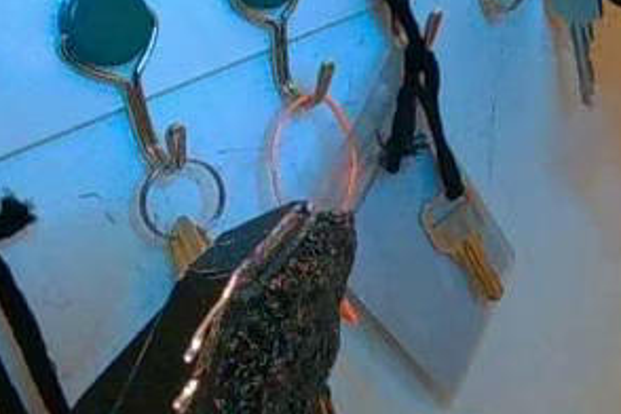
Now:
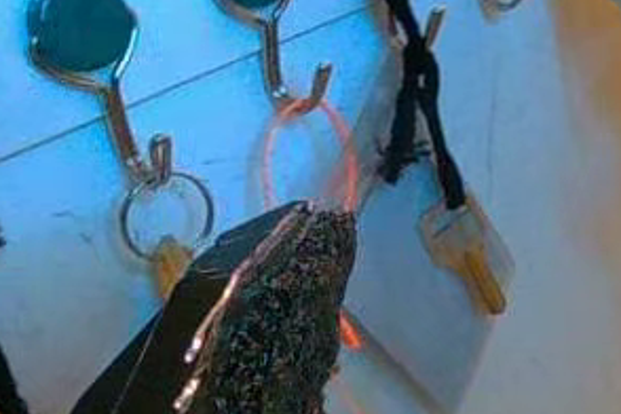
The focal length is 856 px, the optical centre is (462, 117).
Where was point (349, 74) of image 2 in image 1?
[354, 71]
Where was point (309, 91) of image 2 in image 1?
[314, 88]
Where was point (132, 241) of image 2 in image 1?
[150, 221]
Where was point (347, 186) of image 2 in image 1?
[349, 178]
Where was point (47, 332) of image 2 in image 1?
[74, 302]
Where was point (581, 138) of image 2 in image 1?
[581, 135]
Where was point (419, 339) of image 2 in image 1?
[420, 321]
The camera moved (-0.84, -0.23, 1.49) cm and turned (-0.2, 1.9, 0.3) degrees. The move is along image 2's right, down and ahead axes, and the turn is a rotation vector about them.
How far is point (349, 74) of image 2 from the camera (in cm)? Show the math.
Same point in image 1: (354, 71)
Lens distortion: small
Corrected for the turn = (354, 71) rotated by (0.2, -1.9, -0.3) degrees = (325, 68)
Disparity in x = 325 - 349 = -24 px
Pixels from centre = 325 - 462 = -137 px
Depth = (focal length · move right - pixels from centre · move ahead) / disparity = (856 · (-0.84) - (-137) · 1.49) / (-24) = (-719.04 - (-204.13)) / (-24) = -514.91 / (-24) = 21.5 cm
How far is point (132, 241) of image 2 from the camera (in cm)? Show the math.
Same point in image 1: (150, 221)
Lens distortion: small
Corrected for the turn = (150, 221) rotated by (0.2, -1.9, -0.3) degrees = (118, 221)
Disparity in y = 221 - 241 = -20 px
Pixels from centre = 221 - 117 = 104 px
Depth = (focal length · move down - pixels from centre · move ahead) / disparity = (856 · (-0.23) - 104 · 1.49) / (-20) = (-196.88 - 154.96) / (-20) = -351.84 / (-20) = 17.6 cm
